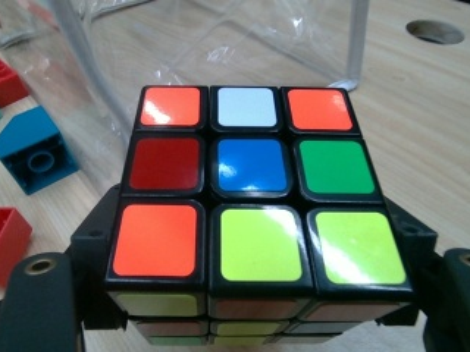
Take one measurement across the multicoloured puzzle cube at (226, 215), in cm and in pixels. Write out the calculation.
Actual size ≈ 5.6 cm
Edge pixels: (116, 215), (388, 215)
Size in pixels = 388 - 116 = 272 px
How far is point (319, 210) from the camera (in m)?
0.07
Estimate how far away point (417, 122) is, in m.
0.22
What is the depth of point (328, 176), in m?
0.07
